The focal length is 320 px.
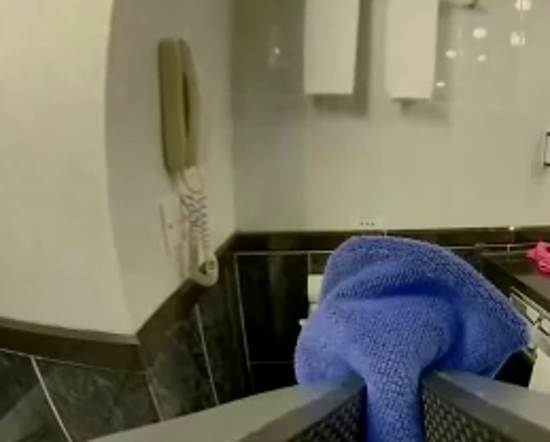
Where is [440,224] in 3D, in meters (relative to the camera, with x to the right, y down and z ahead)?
(0.517, 0.012, 0.921)

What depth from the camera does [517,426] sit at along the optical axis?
0.052m

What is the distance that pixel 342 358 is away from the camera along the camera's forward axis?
10.1cm

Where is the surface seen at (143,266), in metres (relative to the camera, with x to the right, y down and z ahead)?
(-0.202, 0.068, 0.505)

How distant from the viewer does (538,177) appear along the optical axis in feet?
2.720

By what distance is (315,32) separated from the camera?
0.782 m

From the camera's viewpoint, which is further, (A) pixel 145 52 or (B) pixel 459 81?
(B) pixel 459 81

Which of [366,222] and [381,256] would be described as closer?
[381,256]

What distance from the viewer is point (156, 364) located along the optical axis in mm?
510

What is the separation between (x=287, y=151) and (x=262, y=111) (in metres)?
0.139

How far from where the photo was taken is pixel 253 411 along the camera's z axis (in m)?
0.084

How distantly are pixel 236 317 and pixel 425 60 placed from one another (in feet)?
3.081

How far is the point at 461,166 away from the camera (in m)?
0.870

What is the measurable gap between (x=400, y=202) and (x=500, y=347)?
89.5 centimetres

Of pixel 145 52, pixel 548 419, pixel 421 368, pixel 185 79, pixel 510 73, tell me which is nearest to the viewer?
pixel 548 419

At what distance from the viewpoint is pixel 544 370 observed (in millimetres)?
551

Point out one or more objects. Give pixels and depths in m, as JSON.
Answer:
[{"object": "blue cloth", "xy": [404, 438], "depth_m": 0.086}]

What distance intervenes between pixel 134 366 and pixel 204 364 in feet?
0.886
